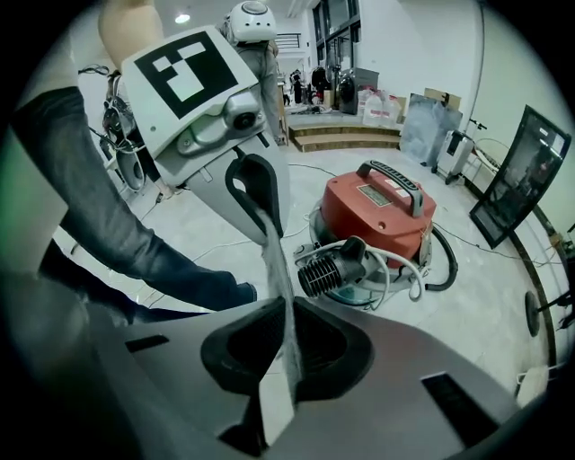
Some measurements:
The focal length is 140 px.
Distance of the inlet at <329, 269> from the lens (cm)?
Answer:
18.6
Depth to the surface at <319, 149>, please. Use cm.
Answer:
146.5
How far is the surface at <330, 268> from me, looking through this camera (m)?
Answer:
0.187
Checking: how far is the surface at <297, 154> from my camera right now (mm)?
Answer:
1422
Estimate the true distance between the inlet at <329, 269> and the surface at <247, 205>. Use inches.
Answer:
5.5
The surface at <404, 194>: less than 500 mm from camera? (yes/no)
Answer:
Yes
